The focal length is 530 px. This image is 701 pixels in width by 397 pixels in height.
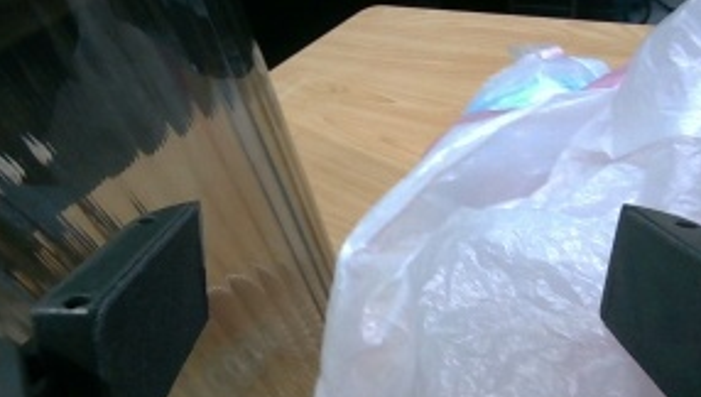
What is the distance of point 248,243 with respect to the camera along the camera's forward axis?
0.216 m

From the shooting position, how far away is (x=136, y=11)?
155mm

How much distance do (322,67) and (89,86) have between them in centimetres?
53.5

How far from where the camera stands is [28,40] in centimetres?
14.0

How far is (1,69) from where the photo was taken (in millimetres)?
139

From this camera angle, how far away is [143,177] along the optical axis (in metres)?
0.175

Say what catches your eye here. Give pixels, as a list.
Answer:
- bag [518,285]

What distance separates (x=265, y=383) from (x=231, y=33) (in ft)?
0.529

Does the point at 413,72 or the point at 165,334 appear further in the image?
the point at 413,72

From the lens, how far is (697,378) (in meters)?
0.076

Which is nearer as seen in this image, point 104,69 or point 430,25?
point 104,69

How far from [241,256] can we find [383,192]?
0.778ft

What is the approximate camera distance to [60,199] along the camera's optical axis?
0.161 meters

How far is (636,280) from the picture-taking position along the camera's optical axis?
92mm

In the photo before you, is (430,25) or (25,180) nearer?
(25,180)

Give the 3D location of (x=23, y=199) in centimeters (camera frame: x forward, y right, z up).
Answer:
(15.5, -9.6, 0.0)

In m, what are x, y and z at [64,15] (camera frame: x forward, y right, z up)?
(0.143, -0.076, 0.049)

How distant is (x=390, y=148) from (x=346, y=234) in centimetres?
10.9
